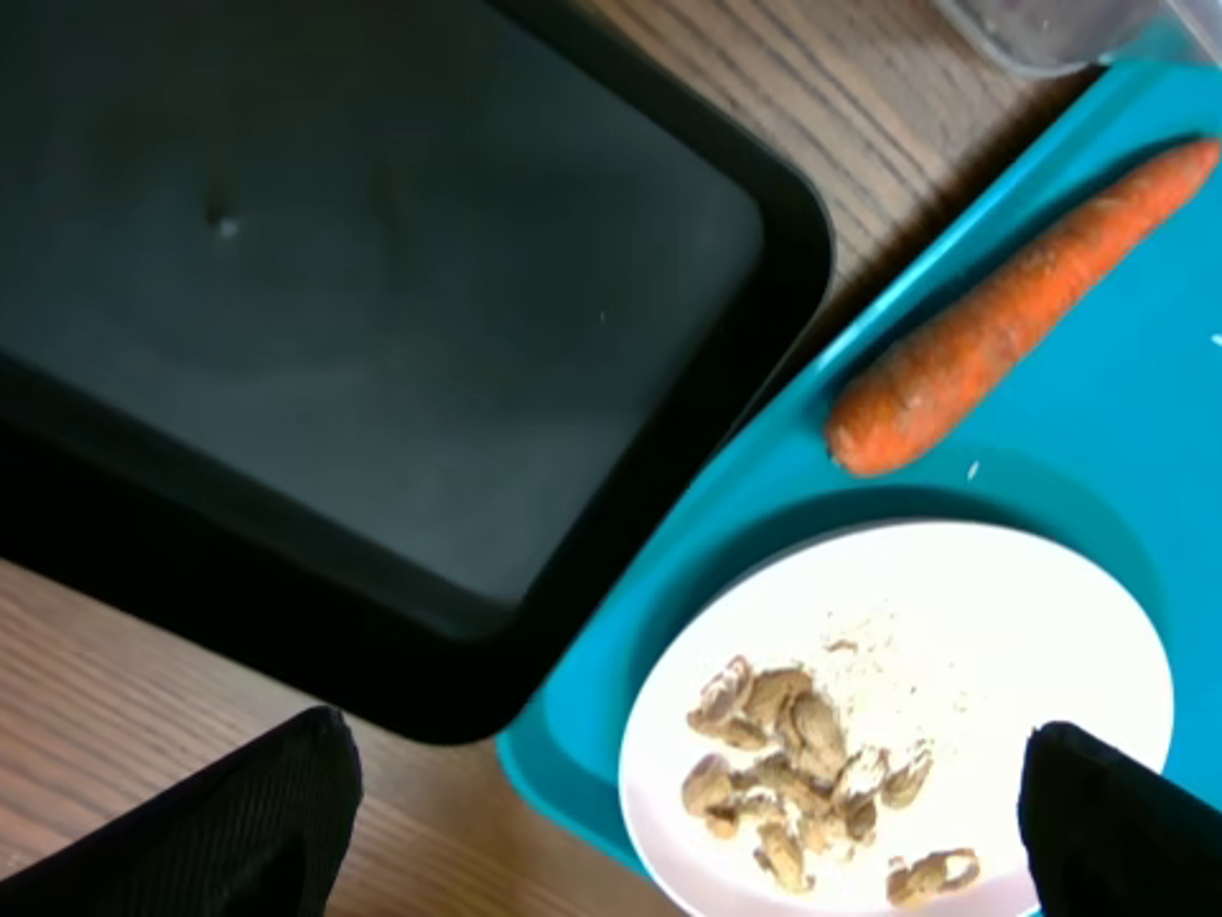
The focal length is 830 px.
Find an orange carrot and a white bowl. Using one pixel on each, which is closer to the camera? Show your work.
Orange carrot: at (907, 398), depth ≈ 21.8 cm
White bowl: at (1027, 638), depth ≈ 27.4 cm
Comparison: 21.8 < 27.4
Closer: orange carrot
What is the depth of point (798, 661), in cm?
26.7
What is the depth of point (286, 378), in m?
0.231
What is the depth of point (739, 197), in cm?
22.1
